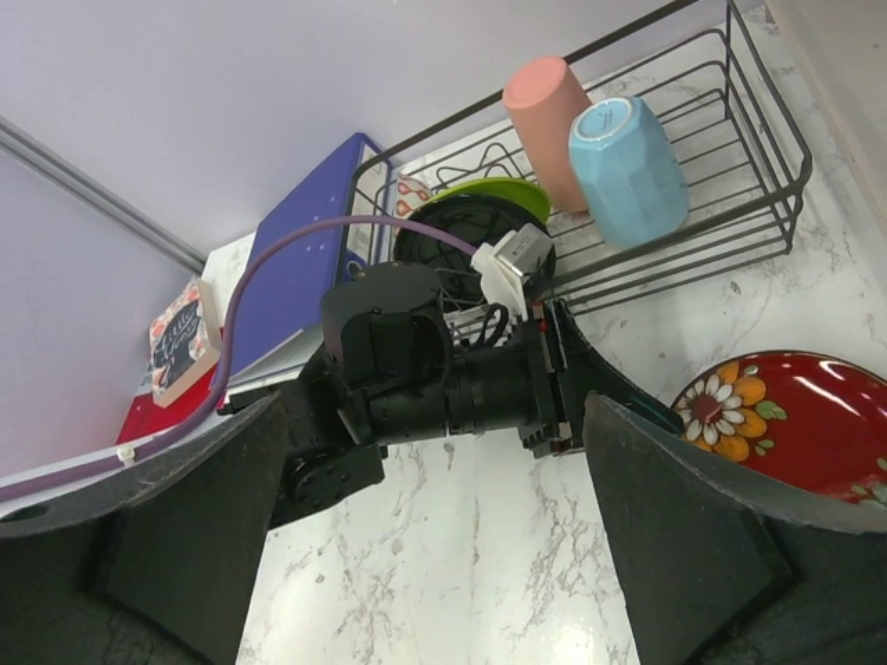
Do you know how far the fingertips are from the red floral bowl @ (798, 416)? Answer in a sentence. Right now, the red floral bowl @ (798, 416) is 32.6 cm from the gripper tips.
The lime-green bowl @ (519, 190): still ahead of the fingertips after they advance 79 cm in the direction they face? No.
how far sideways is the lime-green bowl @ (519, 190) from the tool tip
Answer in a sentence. The left-right offset of the lime-green bowl @ (519, 190) with respect to the end effector is 7.4 cm right.
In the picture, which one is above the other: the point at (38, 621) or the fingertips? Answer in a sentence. In the picture, the fingertips are above the point at (38, 621).
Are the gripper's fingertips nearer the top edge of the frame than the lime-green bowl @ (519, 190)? No.
